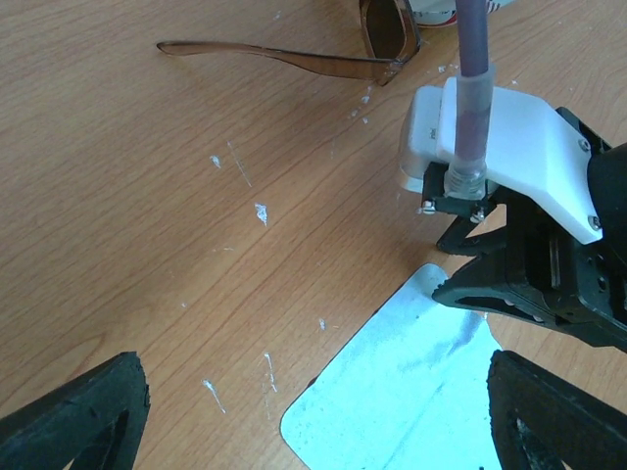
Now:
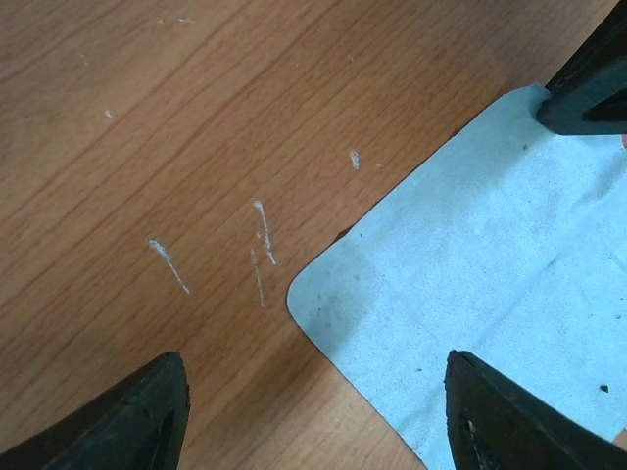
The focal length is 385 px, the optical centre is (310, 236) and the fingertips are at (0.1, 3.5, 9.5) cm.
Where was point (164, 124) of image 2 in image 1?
[214, 309]
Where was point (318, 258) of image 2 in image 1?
[298, 399]
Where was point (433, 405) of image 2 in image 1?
out of view
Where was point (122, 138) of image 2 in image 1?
[190, 319]
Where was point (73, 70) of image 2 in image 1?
[166, 281]
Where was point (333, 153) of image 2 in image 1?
[309, 321]
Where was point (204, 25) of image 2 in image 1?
[238, 251]
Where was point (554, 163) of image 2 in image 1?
[436, 324]
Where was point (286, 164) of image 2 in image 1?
[283, 329]
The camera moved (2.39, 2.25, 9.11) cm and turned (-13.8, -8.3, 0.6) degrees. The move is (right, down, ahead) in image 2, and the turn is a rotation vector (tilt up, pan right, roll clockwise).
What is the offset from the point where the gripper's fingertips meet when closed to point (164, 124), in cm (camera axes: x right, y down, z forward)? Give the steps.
Same point in image 1: (214, 309)
Lens distortion: small
With the camera's turn undone = (214, 309) rotated by (13.8, 8.3, -0.6) degrees = (273, 215)
Parallax in x = 273 - 164 = 109 px
Pixels from centre = 273 - 310 = -37 px
Depth = (focal length * move right - pixels from centre * move ahead) / parallax = (385 * 2.39 - (-37) * 9.11) / 109 = (920.15 - (-337.07)) / 109 = 1257.22 / 109 = 11.5 cm
Right of the camera = (x - centre x) * depth / focal length = (164 - 310) * 11.5 / 385 = -4.4 cm
Down from the camera = (y - centre y) * depth / focal length = (124 - 236) * 11.5 / 385 = -3.3 cm
Offset = (right, down, depth) - fingertips = (-4.4, -3.3, 11.5) - (0.1, 3.5, 9.5) = (-4.5, -6.8, 2.0) cm
Is that point where the fingertips would close? no
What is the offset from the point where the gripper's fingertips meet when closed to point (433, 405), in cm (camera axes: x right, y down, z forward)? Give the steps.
Same point in image 1: out of view, so can't triangulate
Depth by eye ~ 13.2 cm
Right of the camera = (x - centre x) * depth / focal length = (433 - 310) * 13.2 / 385 = 4.2 cm
Down from the camera = (y - centre y) * depth / focal length = (405 - 236) * 13.2 / 385 = 5.8 cm
Offset = (right, down, depth) - fingertips = (4.2, 5.8, 13.2) - (0.1, 3.5, 9.5) = (4.1, 2.3, 3.7) cm
Is that point where the fingertips would close? no
